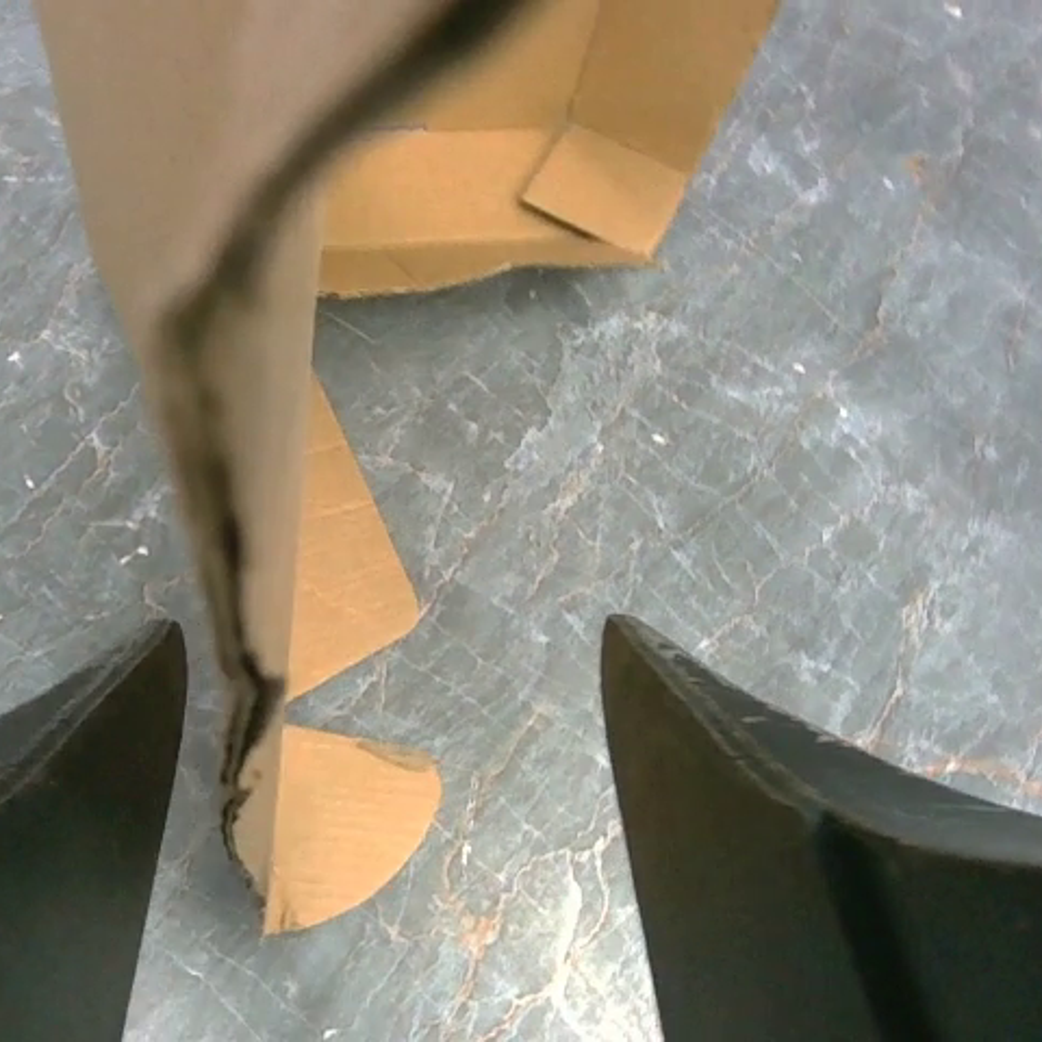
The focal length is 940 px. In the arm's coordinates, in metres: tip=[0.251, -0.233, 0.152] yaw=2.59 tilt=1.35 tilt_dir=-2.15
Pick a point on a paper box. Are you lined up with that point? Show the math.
Paper box: at (411, 196)
Spot straight below the gripper: (334, 798)
Gap right in the picture ≈ 0.023 m
Gap up in the picture ≈ 0.223 m
Picture right, in the arm's axes = (cos(yaw), sin(yaw)) = (cos(2.59), sin(2.59)) = (-0.852, 0.524)
Picture up, in the arm's axes = (-sin(yaw), cos(yaw)) = (-0.524, -0.852)
Move = gap right · picture right + gap up · picture up = 0.023 · (-0.852, 0.524) + 0.223 · (-0.524, -0.852) = (-0.136, -0.178) m
Target = tip + move = (0.251, -0.233) + (-0.136, -0.178) = (0.115, -0.411) m
Distance to move = √((-0.136)² + (-0.178)²) = 0.224 m
Lined up (within 0.02 m)? 0.224 ≥ 0.02, so no
